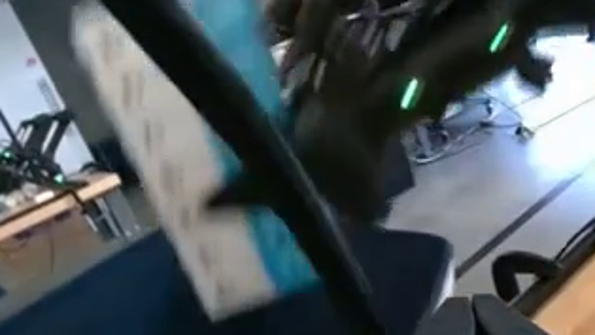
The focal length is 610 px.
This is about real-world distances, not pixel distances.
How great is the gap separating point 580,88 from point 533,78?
4624 mm

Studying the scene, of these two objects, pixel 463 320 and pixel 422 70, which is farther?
pixel 422 70

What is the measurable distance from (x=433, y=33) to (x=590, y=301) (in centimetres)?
50.5

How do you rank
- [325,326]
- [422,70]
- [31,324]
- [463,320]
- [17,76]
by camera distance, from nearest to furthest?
[463,320] < [422,70] < [31,324] < [325,326] < [17,76]

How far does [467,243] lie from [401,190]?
3.578 ft

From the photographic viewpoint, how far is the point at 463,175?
3.828 meters

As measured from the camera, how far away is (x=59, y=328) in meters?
0.479

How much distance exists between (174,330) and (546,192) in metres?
2.926

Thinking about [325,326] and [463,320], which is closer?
[463,320]

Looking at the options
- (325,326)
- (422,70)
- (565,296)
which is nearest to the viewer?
(422,70)

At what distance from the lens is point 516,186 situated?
3338mm

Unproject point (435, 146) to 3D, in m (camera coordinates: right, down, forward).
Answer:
(1.056, -0.160, 4.588)

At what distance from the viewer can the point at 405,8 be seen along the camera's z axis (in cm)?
32.7

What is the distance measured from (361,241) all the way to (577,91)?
455.3 centimetres

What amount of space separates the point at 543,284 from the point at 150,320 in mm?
475

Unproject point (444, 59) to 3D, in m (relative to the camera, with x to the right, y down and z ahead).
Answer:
(0.079, -0.057, 0.322)

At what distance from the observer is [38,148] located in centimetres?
345.0

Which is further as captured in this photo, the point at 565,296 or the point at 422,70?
the point at 565,296

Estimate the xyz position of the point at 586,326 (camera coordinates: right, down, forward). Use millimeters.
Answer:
(328, 181, 640)

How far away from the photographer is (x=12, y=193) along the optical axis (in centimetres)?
327.0

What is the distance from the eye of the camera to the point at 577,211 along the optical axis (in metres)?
2.758

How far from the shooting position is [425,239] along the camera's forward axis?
42.3 centimetres

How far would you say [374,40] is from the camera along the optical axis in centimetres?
32.2
